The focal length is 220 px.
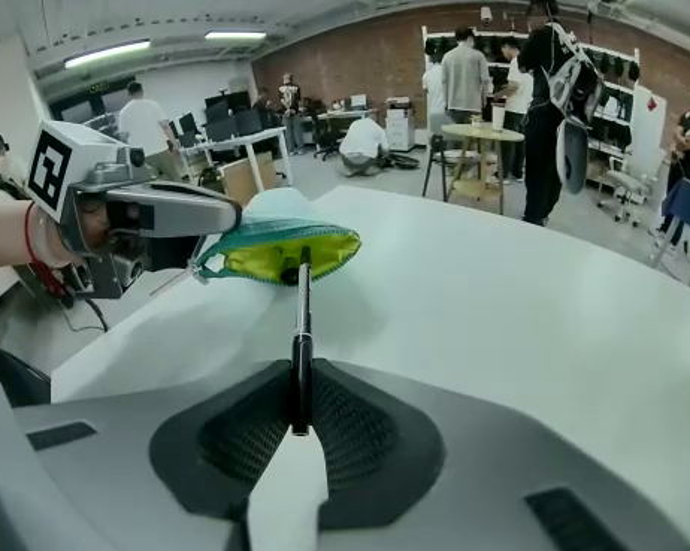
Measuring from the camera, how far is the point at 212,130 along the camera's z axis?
86.68 inches

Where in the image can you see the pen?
(302, 333)

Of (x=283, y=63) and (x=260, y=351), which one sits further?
(x=283, y=63)

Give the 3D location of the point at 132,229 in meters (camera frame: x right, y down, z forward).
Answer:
(-0.158, -0.032, 0.121)

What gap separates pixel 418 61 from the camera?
2920 millimetres

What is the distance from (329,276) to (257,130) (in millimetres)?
2804

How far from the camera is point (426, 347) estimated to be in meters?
0.193

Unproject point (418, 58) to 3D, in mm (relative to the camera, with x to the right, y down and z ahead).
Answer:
(1456, -3605, 2887)

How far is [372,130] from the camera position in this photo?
2.538m

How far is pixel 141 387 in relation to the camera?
15.2cm

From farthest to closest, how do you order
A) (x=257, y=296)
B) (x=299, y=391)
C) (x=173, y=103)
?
1. (x=173, y=103)
2. (x=257, y=296)
3. (x=299, y=391)

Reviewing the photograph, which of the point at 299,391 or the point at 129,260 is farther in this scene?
the point at 129,260

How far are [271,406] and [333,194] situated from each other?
42.5 centimetres

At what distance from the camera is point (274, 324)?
8.56 inches

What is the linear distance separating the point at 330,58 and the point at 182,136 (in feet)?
11.106

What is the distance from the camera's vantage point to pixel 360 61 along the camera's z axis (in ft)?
10.877

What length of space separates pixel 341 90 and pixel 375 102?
829 millimetres

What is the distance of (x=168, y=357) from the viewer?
7.12 inches
